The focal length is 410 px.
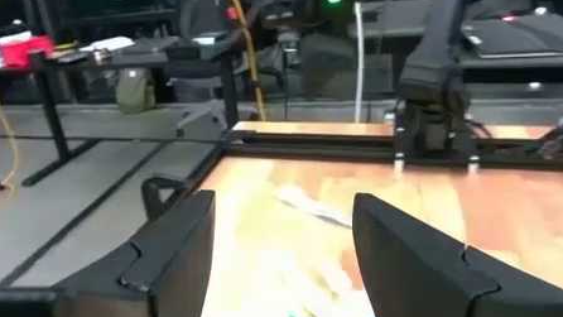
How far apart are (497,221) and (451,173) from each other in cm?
13.0

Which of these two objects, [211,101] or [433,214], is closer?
[433,214]

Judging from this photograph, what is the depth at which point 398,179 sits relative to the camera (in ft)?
2.15

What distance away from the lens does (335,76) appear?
1.446 feet

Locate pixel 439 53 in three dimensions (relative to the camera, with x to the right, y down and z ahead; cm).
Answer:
(23.0, -15.4, 61.0)

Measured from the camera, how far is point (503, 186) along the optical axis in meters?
0.62

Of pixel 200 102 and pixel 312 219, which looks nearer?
pixel 312 219

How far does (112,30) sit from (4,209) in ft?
6.65

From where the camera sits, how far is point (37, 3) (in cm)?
361.2

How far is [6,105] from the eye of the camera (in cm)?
427.9

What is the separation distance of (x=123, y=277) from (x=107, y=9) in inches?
163.37

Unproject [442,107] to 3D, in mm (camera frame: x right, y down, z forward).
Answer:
(242, -77, 637)

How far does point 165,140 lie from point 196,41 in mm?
1119

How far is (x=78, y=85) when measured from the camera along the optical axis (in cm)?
406.8

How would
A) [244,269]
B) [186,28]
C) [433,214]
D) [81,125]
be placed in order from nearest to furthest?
[244,269], [433,214], [186,28], [81,125]

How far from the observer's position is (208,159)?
73.2cm

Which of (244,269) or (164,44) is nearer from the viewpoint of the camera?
(244,269)

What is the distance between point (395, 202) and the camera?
0.59 metres

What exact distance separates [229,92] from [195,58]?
1.087ft

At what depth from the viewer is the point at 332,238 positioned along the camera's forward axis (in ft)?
1.74

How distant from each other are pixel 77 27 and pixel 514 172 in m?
4.05

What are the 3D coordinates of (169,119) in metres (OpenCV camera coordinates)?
(-1.000, -0.349, 3.564)

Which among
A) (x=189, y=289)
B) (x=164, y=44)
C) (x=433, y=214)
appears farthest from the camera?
(x=164, y=44)
